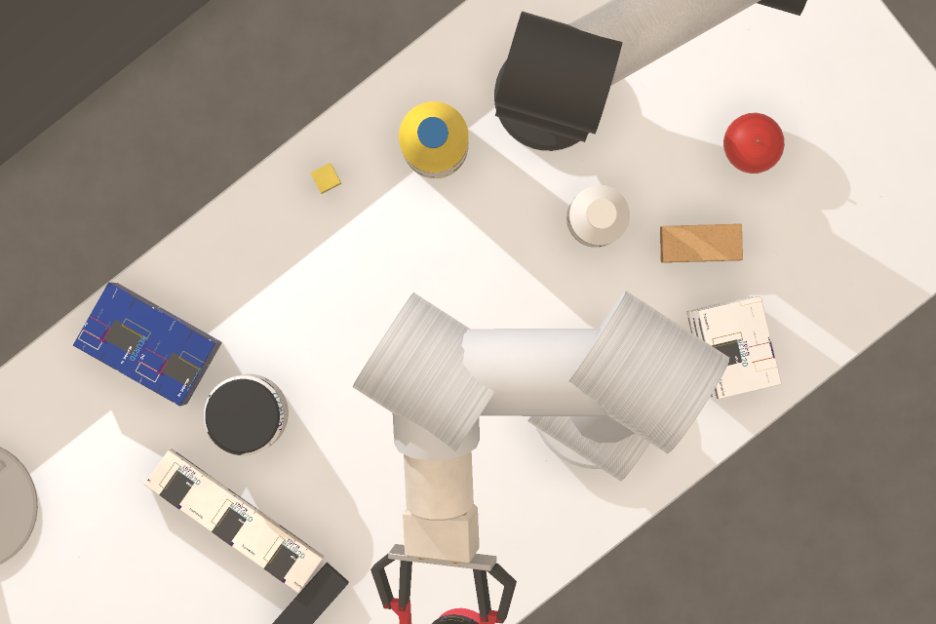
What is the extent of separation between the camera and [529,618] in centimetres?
386.5

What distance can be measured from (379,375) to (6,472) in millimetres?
589

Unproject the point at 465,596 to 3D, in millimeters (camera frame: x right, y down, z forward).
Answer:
(-3, 298, 2951)

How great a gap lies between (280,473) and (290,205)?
28.1 centimetres

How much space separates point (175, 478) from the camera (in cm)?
291.4

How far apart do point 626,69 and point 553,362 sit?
0.273 meters

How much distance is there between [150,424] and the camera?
9.684 ft

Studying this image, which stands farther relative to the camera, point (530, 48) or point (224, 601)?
point (224, 601)

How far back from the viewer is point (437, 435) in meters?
2.541

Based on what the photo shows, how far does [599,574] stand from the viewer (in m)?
3.865

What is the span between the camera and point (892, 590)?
12.681 ft

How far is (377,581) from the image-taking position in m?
2.664

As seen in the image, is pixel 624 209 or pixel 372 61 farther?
pixel 372 61

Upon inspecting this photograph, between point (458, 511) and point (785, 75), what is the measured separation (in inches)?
25.90

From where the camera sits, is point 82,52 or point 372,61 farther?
point 372,61

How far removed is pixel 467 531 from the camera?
2601 millimetres

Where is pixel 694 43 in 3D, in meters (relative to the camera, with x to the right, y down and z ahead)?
(0.238, -0.282, 2.952)
